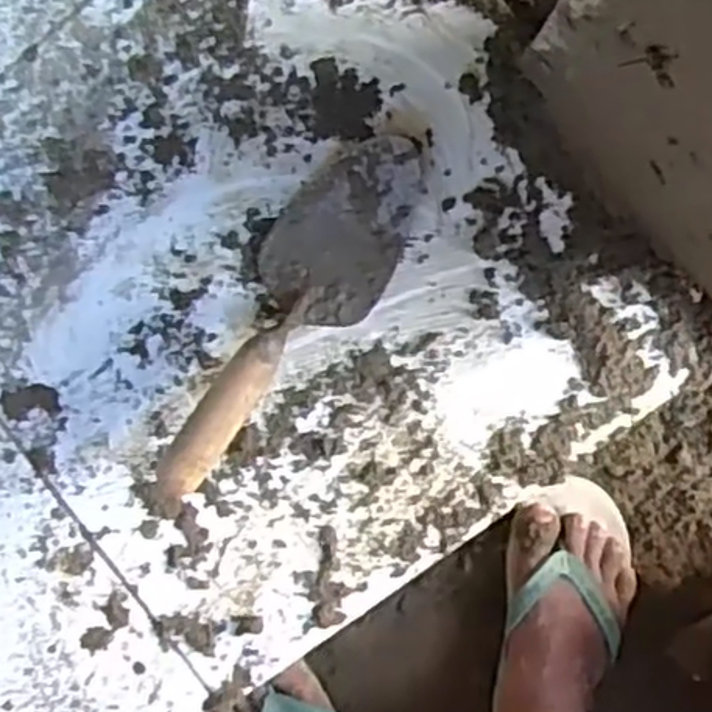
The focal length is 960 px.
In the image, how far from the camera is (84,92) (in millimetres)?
707

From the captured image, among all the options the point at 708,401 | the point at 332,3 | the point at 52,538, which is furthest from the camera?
the point at 708,401

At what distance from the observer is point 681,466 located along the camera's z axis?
2.971ft

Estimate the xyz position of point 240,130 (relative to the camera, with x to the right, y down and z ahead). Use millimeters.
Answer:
(-86, -170, 709)

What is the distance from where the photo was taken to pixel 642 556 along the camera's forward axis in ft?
3.048

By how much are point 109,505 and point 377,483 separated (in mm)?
212

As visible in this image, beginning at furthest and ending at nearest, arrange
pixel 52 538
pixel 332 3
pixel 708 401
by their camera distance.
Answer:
pixel 708 401, pixel 52 538, pixel 332 3

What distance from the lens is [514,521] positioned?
2.973 ft

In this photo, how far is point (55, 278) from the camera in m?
0.732

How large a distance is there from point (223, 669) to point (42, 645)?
0.149 meters

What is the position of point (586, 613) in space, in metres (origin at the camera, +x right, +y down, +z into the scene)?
(0.204, 0.228, 0.882)

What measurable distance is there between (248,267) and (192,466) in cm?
15.8

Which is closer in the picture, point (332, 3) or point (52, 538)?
point (332, 3)

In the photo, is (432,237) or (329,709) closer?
(432,237)

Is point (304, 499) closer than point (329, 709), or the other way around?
point (304, 499)

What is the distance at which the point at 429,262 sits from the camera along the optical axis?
0.715 meters

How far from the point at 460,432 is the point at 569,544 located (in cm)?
22.6

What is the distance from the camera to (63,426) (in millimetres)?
747

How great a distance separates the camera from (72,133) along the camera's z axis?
711 millimetres

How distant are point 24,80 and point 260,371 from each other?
0.951ft

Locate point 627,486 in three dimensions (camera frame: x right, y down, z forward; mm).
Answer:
(250, 121, 914)

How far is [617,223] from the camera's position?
2.264 ft

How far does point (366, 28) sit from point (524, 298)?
0.229 meters
